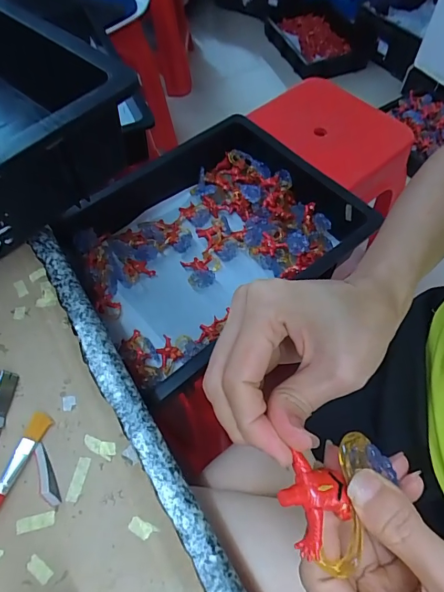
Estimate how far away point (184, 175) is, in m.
0.554
